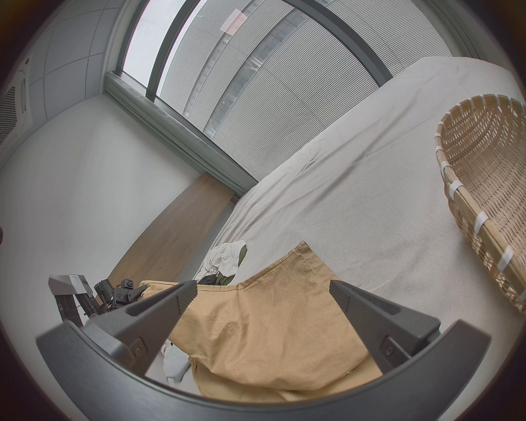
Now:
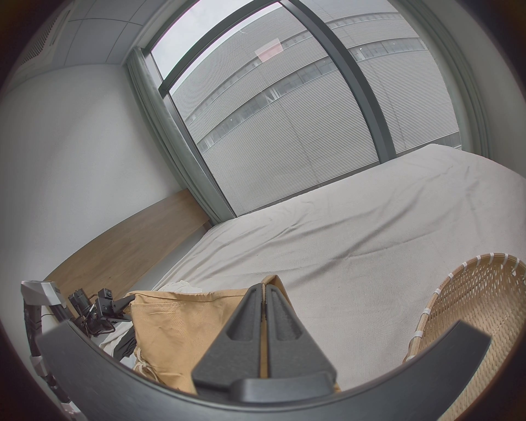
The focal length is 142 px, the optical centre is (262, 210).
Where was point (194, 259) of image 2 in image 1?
[231, 227]
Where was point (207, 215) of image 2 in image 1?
[231, 189]
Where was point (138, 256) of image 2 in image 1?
[181, 241]
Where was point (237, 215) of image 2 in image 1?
[258, 180]
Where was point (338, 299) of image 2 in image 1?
[366, 188]
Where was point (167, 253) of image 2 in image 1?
[206, 232]
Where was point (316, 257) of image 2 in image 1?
[337, 170]
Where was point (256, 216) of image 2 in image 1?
[276, 172]
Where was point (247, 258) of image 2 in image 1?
[276, 200]
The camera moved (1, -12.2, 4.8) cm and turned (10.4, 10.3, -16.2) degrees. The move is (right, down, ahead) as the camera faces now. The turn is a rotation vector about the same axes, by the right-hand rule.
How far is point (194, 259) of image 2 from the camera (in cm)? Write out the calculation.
Match in image 1: (231, 227)
Lens distortion: too large to triangulate
Depth ≈ 83.0 cm
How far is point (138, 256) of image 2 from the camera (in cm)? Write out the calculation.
Match in image 1: (181, 241)
Lens distortion: too large to triangulate
Depth ≈ 75.2 cm
